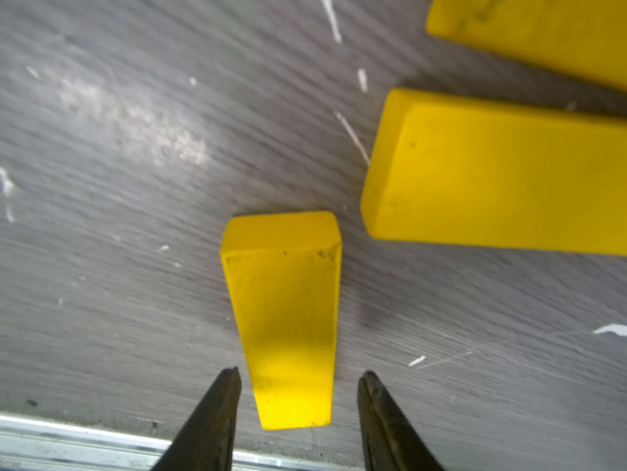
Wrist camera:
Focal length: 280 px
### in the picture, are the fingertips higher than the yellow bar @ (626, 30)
No.

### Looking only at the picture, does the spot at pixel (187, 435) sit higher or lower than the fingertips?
Lower.

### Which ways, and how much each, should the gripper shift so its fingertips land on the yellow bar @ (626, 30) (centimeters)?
Right 5.1cm; up 9.4cm; back 0.8cm.

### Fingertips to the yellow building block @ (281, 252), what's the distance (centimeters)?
Approximately 5.5cm.

